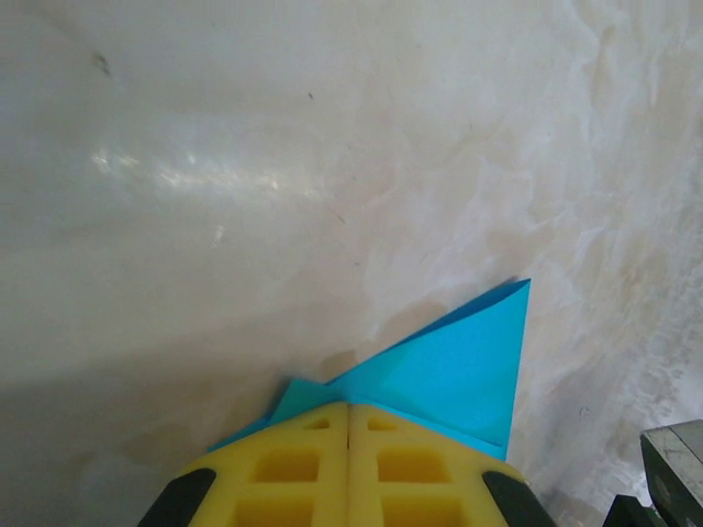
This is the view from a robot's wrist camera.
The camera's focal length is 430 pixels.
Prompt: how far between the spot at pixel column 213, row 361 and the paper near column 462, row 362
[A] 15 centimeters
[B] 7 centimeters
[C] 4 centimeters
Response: [B] 7 centimeters

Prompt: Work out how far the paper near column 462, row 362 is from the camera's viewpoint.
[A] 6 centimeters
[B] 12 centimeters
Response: [B] 12 centimeters

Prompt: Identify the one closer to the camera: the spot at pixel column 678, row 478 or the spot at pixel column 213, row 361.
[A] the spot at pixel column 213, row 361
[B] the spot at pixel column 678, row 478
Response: [A] the spot at pixel column 213, row 361

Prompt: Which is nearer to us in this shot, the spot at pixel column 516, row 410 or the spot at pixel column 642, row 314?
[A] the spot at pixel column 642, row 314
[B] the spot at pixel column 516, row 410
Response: [B] the spot at pixel column 516, row 410

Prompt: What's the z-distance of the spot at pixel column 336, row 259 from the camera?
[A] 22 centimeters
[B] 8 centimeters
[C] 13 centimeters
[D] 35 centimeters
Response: [B] 8 centimeters

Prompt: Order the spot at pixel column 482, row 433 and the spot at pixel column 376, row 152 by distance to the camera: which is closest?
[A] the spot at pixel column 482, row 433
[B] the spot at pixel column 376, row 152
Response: [B] the spot at pixel column 376, row 152

